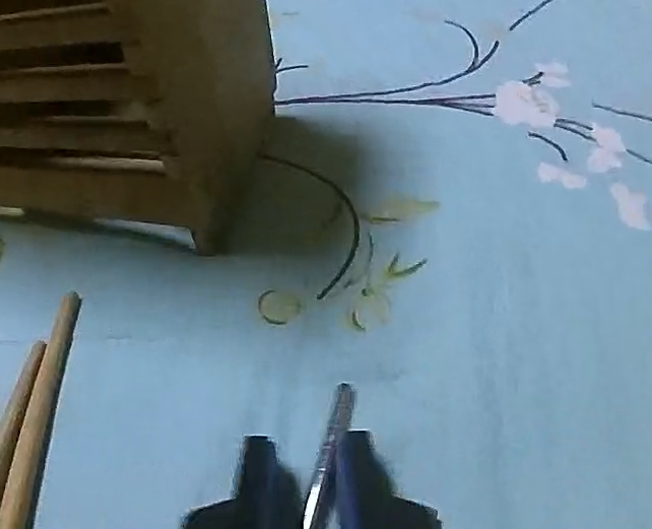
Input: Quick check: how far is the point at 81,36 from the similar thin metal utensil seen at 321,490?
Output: In the real scene, the point at 81,36 and the similar thin metal utensil seen at 321,490 are separated by 106 mm, point to point.
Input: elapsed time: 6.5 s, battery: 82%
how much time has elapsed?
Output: 6.5 seconds have elapsed.
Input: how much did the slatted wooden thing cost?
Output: i can't tell its price from a photo.
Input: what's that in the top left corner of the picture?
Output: a slatted wooden rack or box
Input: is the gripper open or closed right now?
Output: it's partly open, with a gap between its two fingers.
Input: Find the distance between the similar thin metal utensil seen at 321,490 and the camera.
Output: Relative to the camera, the similar thin metal utensil seen at 321,490 sits at a depth of 121 mm.
